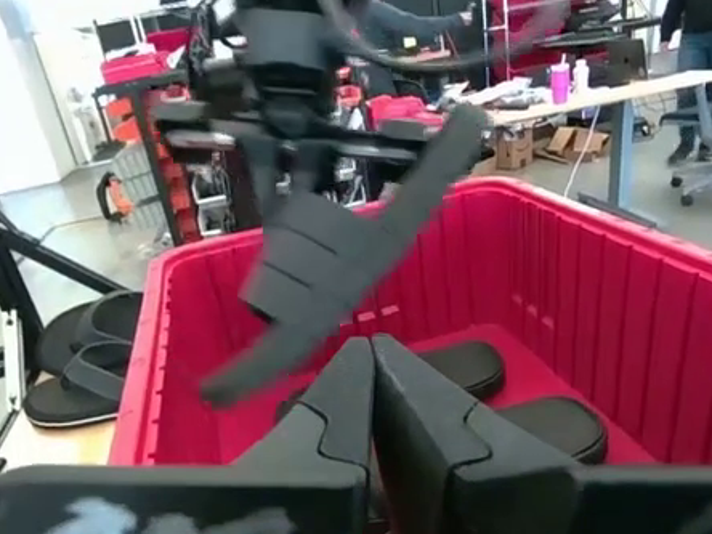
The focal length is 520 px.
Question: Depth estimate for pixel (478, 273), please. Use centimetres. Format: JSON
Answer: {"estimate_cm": 67.2}

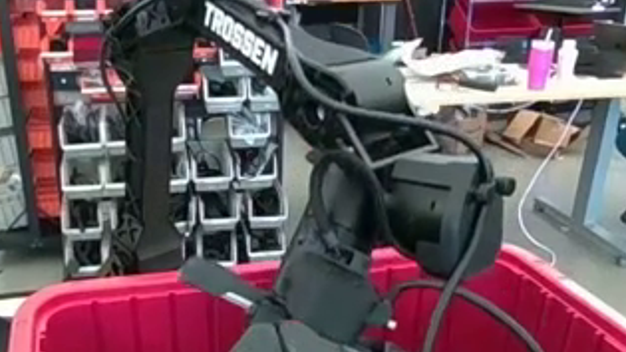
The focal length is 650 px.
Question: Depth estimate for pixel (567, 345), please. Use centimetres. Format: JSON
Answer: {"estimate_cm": 51.8}

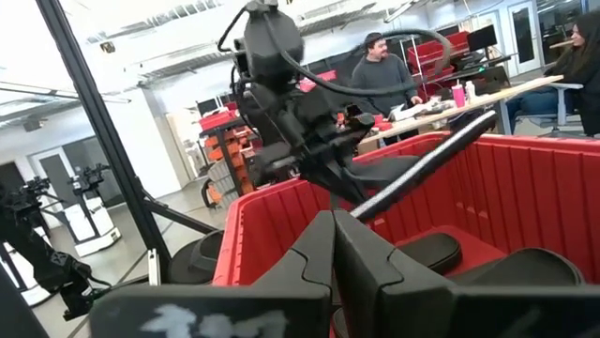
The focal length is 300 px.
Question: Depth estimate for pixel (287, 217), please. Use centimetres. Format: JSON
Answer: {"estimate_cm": 58.7}

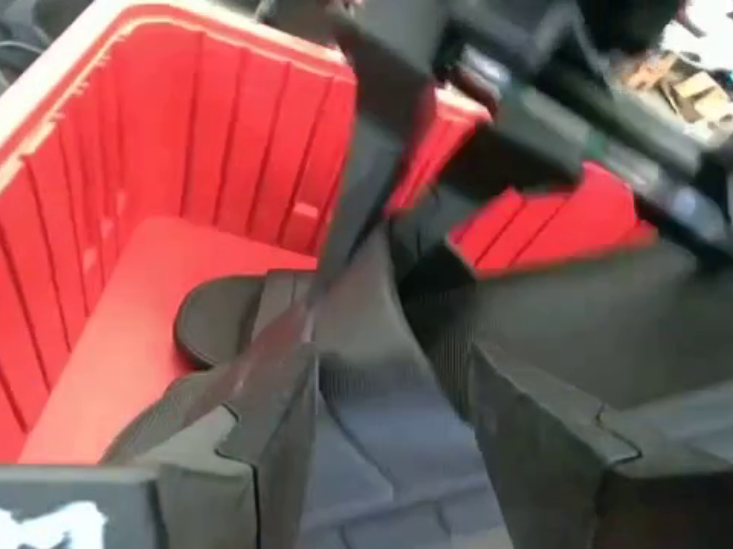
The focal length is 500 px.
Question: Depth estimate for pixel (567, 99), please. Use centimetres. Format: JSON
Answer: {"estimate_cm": 12.9}

